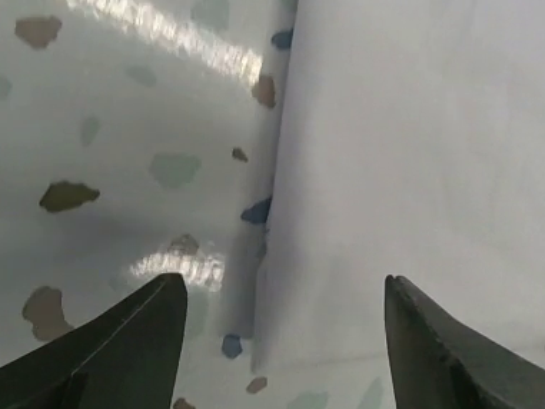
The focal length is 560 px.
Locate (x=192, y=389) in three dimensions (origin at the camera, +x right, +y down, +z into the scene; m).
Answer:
(-0.027, 0.063, 0.194)

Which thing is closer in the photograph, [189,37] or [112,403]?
[112,403]

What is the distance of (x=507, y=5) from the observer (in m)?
0.209

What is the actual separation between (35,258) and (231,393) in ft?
0.277

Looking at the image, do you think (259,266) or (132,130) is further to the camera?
(259,266)

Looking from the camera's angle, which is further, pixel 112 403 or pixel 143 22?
pixel 143 22

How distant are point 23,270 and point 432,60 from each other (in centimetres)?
15.3

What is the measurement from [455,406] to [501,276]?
17.2 cm

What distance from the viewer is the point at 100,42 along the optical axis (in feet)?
0.503

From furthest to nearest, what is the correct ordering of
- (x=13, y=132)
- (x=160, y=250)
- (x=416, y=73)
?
(x=416, y=73)
(x=160, y=250)
(x=13, y=132)

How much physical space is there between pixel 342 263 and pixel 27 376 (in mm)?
138

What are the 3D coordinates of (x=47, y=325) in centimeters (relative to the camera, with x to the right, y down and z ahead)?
(-6.5, 3.5, 16.6)

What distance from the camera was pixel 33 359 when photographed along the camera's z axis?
0.301 ft

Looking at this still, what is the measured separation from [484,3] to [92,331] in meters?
0.183

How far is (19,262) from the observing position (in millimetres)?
159

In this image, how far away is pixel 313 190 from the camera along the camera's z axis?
7.70 inches

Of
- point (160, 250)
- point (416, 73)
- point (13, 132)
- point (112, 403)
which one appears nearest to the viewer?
point (112, 403)

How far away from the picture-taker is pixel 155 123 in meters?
0.165

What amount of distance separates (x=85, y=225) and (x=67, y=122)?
0.097 feet

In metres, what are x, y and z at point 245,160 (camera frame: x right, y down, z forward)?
(-0.009, -0.014, 0.181)

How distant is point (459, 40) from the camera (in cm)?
20.6

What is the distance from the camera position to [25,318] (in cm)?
16.3

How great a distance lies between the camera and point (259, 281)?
0.636 feet
